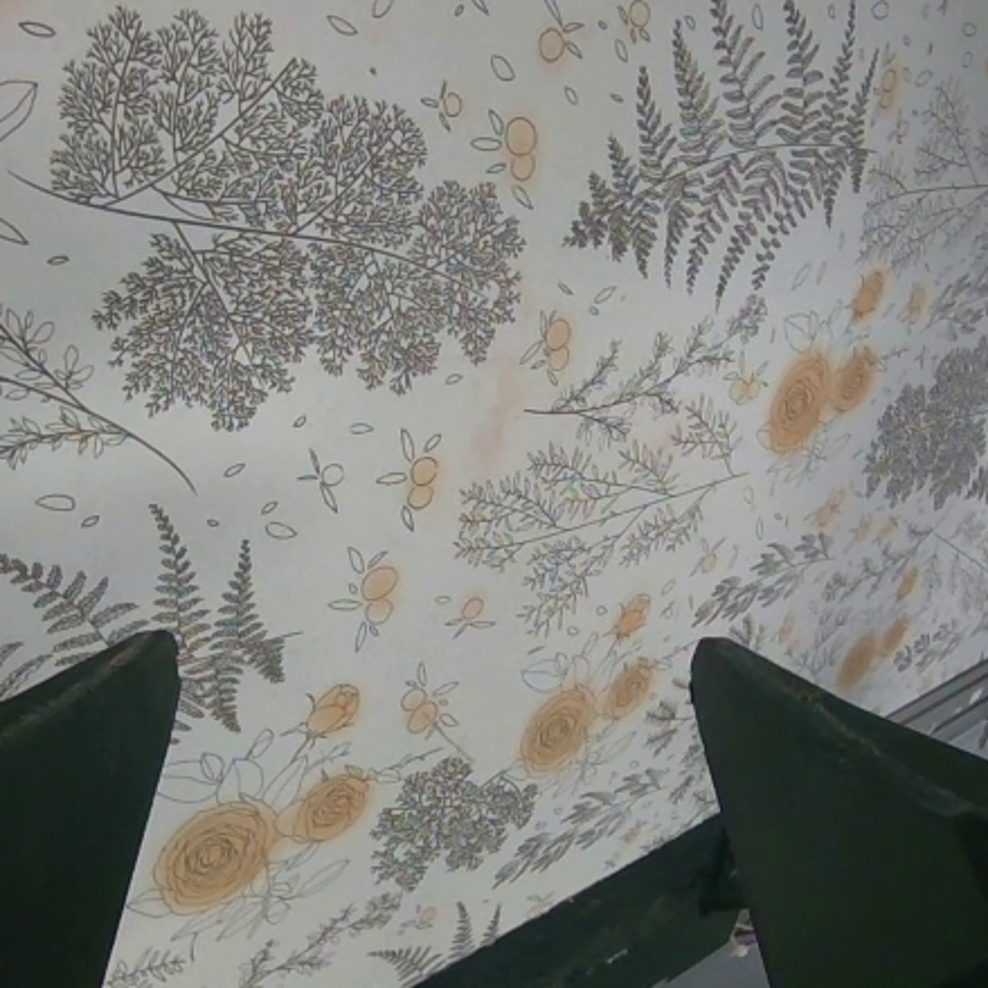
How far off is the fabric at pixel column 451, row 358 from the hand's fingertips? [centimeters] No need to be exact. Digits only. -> 13
